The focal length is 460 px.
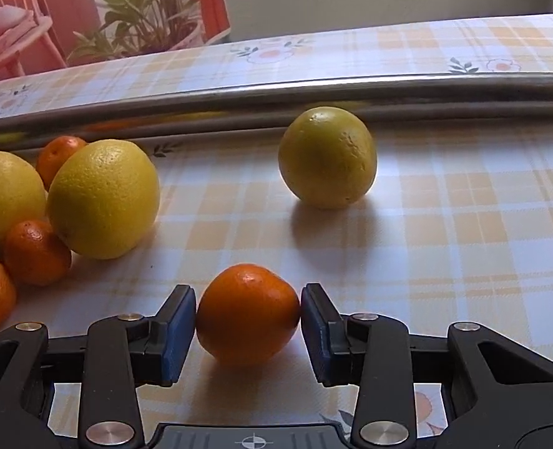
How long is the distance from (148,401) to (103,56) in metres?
0.930

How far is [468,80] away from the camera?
0.244 m

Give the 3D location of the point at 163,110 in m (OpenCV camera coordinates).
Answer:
(-0.070, -0.071, 0.280)

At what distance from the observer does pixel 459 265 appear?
19.1 centimetres

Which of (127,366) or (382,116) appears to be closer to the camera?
(127,366)

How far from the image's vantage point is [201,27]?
1106mm

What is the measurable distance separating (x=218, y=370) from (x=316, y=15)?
1.298 meters

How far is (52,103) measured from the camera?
381mm

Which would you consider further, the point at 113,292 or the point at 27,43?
the point at 27,43

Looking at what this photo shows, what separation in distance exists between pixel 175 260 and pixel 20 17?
2.553ft

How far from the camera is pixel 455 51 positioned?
13.00 inches

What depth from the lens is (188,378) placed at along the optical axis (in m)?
0.175

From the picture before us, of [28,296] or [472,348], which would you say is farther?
[28,296]

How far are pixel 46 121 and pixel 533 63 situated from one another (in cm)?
36.5

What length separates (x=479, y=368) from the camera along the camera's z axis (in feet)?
0.243

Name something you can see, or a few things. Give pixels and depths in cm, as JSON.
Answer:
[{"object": "counter", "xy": [518, 225], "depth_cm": 19.9}, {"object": "red chair", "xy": [23, 37], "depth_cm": 74.6}, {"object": "lone green-yellow fruit", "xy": [327, 156], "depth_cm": 20.4}, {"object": "small mandarin", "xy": [249, 312], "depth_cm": 13.4}]

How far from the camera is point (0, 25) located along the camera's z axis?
27.39 inches

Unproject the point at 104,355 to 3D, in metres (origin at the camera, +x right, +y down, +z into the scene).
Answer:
(-0.031, 0.025, 0.080)
